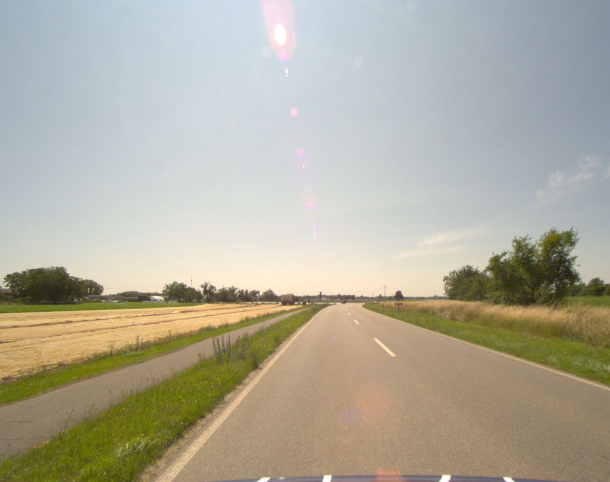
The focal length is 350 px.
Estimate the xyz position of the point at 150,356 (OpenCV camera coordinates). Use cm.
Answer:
(-563, 427, 1277)

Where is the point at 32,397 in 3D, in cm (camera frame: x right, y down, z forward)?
(-586, 341, 754)

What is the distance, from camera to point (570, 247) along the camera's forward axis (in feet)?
71.9

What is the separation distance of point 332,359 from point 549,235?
66.3 ft

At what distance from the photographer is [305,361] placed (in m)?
8.76

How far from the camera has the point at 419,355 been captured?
937cm

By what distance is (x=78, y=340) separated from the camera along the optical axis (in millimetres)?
19770

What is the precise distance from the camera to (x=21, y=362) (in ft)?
42.4

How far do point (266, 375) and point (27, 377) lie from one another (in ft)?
27.6

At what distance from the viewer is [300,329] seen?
18.3m

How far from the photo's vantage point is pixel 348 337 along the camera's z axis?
547 inches

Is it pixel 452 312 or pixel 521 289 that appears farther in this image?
pixel 452 312

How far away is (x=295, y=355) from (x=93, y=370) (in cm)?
613

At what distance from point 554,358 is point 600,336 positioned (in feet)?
12.4

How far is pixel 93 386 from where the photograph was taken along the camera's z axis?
852 cm

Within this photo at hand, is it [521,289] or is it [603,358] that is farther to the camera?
[521,289]

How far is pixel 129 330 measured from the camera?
87.3 ft

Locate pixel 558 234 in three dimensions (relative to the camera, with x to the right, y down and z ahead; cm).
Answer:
(1586, -38, 2124)

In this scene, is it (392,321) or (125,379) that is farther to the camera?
(392,321)

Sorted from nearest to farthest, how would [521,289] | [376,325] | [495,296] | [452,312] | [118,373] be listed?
[118,373] → [376,325] → [521,289] → [452,312] → [495,296]

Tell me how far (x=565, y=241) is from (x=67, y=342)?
30.0 metres

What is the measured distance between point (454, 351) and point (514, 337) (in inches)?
172

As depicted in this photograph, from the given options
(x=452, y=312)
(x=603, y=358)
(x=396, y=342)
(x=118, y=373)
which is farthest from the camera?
(x=452, y=312)
